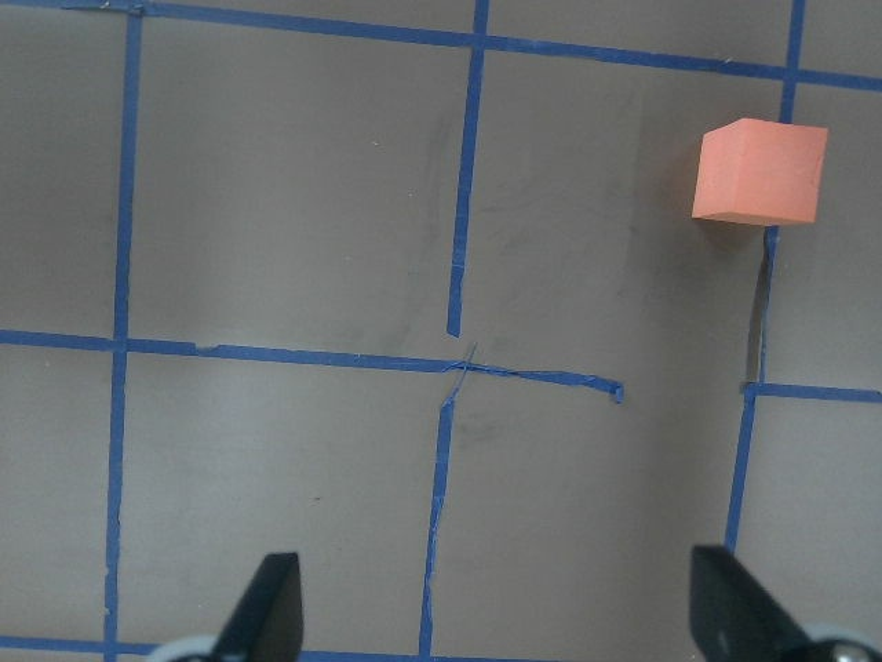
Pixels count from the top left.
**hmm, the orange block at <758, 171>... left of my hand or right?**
right

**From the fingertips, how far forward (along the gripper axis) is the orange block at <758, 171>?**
28.2 cm

